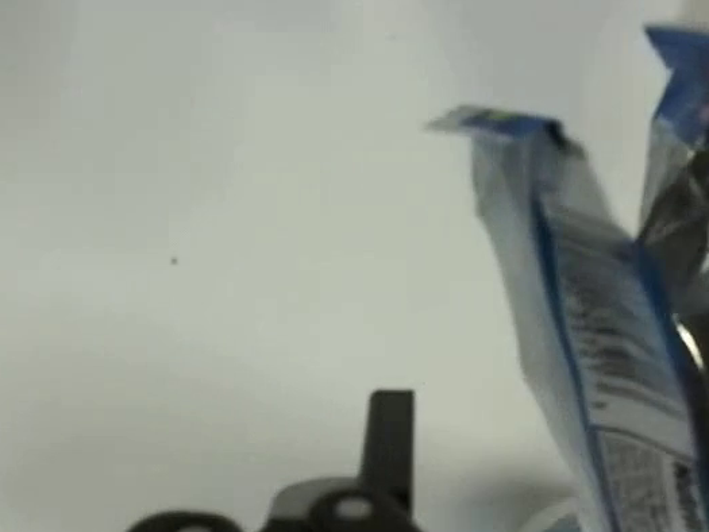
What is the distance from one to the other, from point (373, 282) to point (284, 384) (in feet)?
0.152

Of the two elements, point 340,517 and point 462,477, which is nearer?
point 340,517

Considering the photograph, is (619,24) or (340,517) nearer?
(340,517)

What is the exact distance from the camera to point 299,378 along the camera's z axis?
11.68 inches

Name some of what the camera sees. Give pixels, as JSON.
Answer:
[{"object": "empty plastic snack pack", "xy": [704, 371]}]

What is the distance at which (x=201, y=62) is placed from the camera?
23.6 cm

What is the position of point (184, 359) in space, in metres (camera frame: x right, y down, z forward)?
(-0.049, 0.028, 0.290)

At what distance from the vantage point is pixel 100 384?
294 mm

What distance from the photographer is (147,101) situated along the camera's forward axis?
0.241m

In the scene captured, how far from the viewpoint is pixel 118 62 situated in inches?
9.25

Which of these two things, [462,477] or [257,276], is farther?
[462,477]

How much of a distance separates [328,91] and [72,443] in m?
0.143

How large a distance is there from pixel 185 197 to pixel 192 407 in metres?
0.075

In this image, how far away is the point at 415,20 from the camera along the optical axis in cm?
23.2

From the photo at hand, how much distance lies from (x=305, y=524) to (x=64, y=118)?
0.153 meters

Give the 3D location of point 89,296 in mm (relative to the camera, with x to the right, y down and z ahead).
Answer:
(-72, 9, 274)

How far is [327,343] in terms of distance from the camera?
28.9 cm

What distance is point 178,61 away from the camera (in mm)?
235
